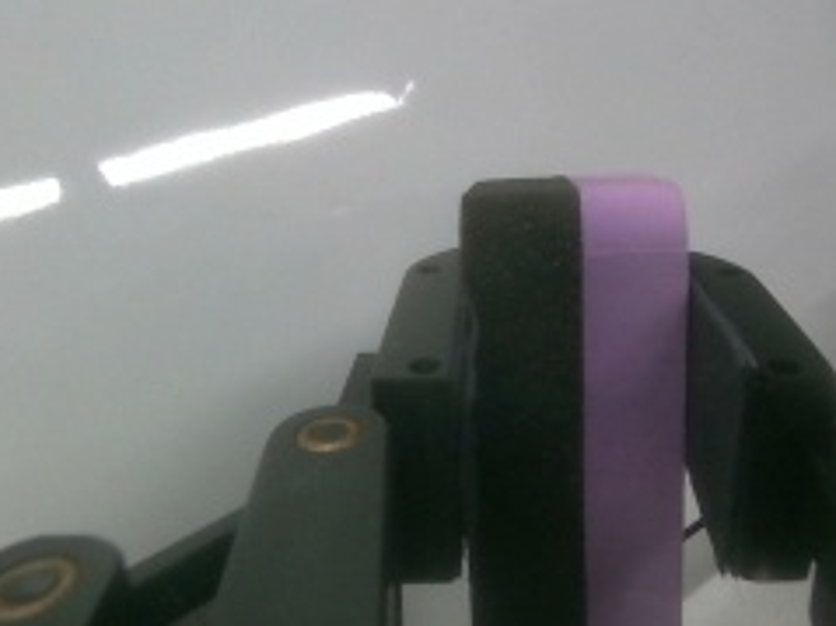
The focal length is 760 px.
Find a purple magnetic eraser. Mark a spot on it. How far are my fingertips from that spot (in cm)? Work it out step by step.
Where the fingertips would meet: pixel (569, 309), depth: about 11.2 cm
Purple magnetic eraser: pixel (638, 267), depth: about 9.4 cm
Ahead = object depth - fingertip depth = 9.4 - 11.2 = -1.8 cm
Right of the fingertips: about 0.7 cm
Down from the fingertips: about -0.6 cm
Distance = sqrt(ahead^2 + right^2 + down^2) = sqrt((-1.8)^2 + 0.7^2 + (-0.6)^2) = 2.0 cm
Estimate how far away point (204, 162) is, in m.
0.177
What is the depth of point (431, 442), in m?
0.074
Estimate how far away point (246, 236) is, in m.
0.179
